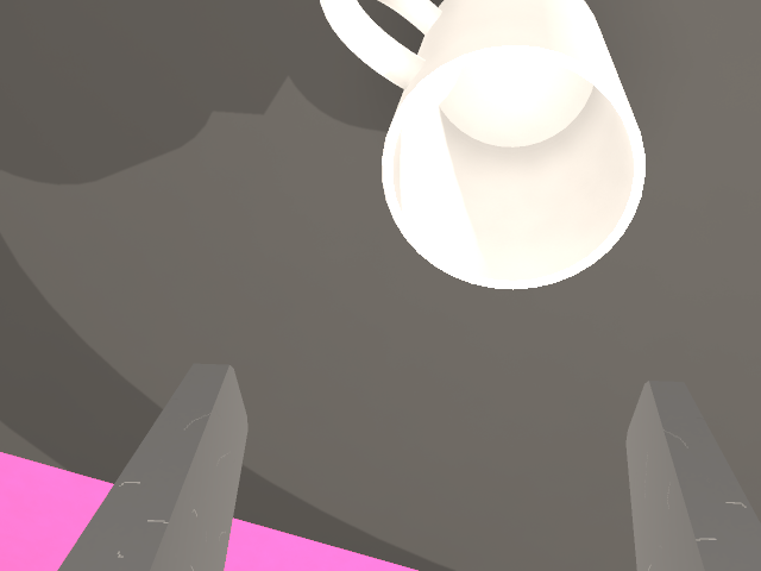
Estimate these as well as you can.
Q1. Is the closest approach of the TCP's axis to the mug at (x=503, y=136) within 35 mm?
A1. No.

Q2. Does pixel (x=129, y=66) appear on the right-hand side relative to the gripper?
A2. No.

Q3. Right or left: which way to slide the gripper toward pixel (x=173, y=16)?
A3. left

